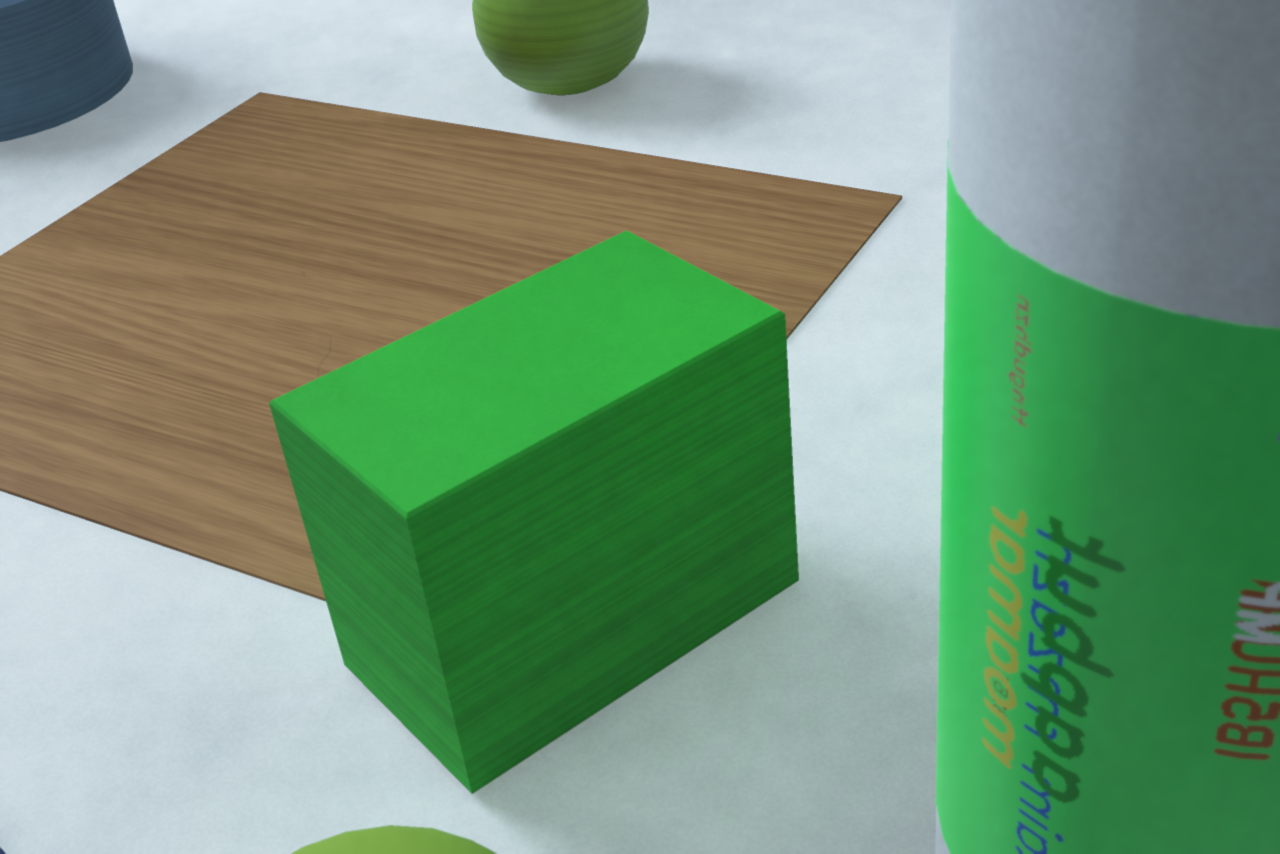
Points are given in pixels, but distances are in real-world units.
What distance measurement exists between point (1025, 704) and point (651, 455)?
0.377 ft

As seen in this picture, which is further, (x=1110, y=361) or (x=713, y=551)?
(x=713, y=551)

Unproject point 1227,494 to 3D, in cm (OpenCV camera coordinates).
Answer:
(6.0, 0.7, 16.2)

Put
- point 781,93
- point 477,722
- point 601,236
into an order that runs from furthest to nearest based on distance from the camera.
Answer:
point 781,93
point 601,236
point 477,722

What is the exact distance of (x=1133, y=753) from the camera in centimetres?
18.9

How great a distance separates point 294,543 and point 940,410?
162 millimetres

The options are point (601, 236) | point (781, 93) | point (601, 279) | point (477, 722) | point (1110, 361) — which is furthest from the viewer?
point (781, 93)

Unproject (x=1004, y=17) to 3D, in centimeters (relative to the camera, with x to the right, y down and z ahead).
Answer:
(3.6, -4.0, 15.5)

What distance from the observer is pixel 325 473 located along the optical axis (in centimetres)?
29.1

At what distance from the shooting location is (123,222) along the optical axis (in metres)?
0.52

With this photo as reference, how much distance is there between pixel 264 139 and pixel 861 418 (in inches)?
10.74

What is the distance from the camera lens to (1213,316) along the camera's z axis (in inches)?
5.97

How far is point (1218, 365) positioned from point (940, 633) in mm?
79

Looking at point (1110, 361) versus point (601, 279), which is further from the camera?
point (601, 279)

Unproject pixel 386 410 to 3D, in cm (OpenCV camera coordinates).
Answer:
(-4.7, -0.3, 29.3)

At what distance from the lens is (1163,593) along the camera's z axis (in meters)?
0.17

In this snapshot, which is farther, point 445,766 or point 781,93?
point 781,93

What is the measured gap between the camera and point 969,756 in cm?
21.8

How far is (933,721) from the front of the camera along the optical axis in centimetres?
31.3

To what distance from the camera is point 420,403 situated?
0.29 metres

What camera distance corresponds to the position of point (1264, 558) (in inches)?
6.51

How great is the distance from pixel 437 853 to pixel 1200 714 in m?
0.11

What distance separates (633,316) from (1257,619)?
0.16 m
